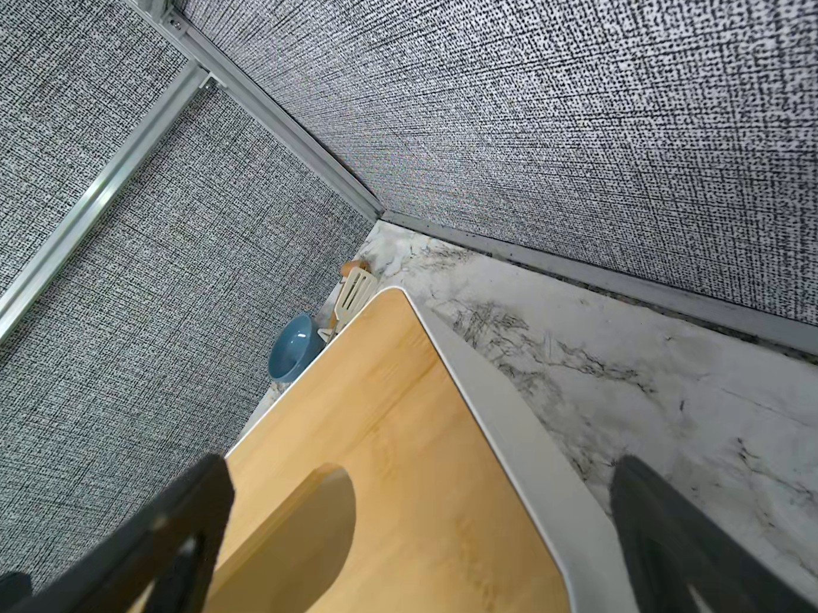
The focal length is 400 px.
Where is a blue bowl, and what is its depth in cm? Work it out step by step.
Pixel: (296, 348)
Opposite edges: (270, 377), (314, 326)
Apparent size = √((314 - 270)² + (377 - 326)²) = 67 px
Physical size ≈ 11.2 cm
Depth = focal length · physical size / apparent size = 400 · 11.2 / 67 = 66.9 cm
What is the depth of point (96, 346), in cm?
65.2
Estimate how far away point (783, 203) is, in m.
0.233
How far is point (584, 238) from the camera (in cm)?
41.2
